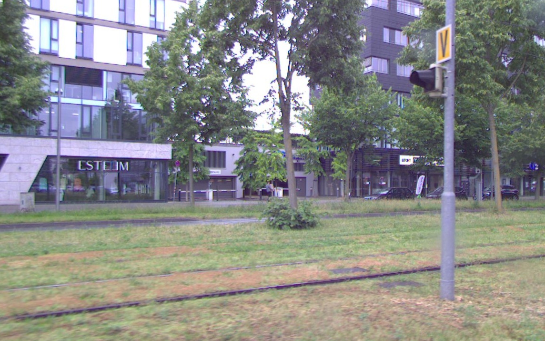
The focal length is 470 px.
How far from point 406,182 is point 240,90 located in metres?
30.6

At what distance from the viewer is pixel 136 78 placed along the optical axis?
995 inches

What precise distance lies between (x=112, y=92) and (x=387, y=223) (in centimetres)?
2923

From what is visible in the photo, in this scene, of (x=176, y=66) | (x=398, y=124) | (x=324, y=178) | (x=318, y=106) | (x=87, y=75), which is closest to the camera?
(x=176, y=66)

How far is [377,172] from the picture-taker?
2054 inches

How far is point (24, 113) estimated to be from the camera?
2152 cm

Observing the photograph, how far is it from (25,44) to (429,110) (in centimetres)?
2326

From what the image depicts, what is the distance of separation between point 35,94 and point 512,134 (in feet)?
112

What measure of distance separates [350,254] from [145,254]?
3.52m

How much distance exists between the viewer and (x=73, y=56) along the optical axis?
35909 millimetres

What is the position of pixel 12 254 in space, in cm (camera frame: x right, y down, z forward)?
(-440, 138, 848)

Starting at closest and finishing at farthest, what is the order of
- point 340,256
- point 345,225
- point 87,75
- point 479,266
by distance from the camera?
point 479,266 → point 340,256 → point 345,225 → point 87,75

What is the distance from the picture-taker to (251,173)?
48.4 metres

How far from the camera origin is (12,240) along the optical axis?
1059cm

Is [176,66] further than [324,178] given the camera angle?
No

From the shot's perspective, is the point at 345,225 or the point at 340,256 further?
the point at 345,225

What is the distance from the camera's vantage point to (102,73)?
3684cm

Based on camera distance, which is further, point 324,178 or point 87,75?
point 324,178

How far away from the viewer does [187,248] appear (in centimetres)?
913

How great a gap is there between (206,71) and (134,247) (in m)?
15.8

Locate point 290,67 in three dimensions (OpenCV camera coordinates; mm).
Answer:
(599, -3151, 14898)

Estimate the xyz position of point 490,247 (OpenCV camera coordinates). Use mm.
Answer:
(4257, 1444, 8767)

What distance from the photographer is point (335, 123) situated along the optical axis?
3025 cm
